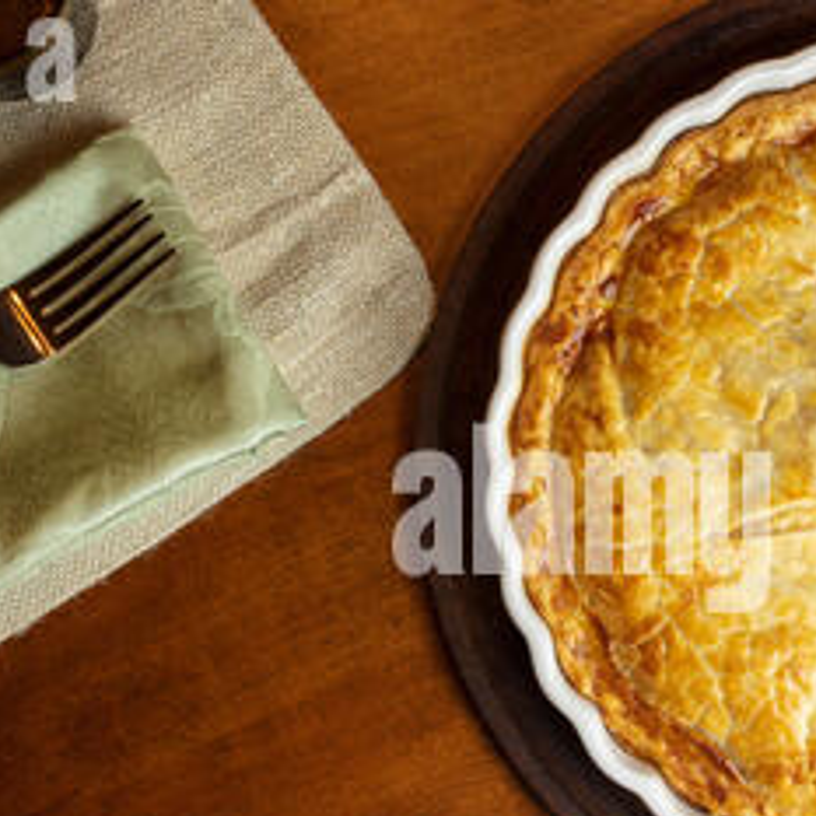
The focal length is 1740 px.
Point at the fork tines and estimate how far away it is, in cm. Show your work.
Pixel: (96, 274)
Edge pixels: (40, 320), (155, 225)
Apparent span = √((155 - 40)² + (320 - 225)²) = 149 px
Physical span ≈ 4.7 cm
Distance = focal length × physical span / apparent span = 1740 × 4.7 / 149 = 54.9 cm
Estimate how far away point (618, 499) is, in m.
0.54
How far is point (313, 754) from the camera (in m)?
0.59
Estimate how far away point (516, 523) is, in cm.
55.0
